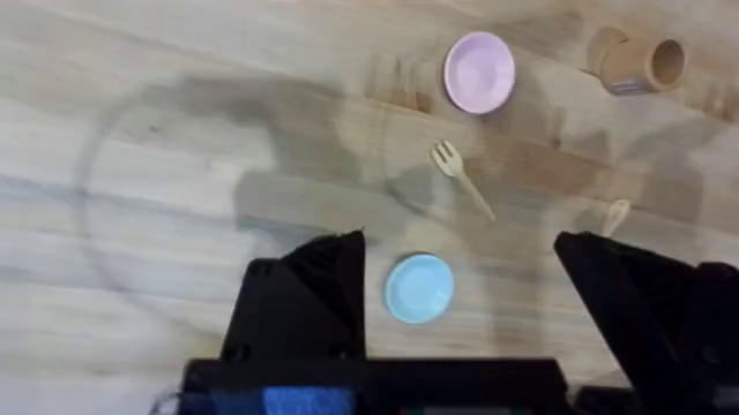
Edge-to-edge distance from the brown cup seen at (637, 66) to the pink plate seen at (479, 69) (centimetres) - 11.2 cm
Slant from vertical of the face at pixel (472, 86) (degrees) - 86 deg
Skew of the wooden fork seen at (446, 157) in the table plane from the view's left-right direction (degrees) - 44 deg
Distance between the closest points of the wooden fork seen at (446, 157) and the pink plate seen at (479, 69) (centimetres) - 3.5 cm
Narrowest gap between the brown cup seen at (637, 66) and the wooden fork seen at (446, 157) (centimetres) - 18.4 cm
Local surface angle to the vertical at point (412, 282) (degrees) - 89 deg
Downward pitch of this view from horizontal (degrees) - 70 deg
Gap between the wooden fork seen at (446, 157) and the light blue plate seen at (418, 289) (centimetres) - 7.2 cm
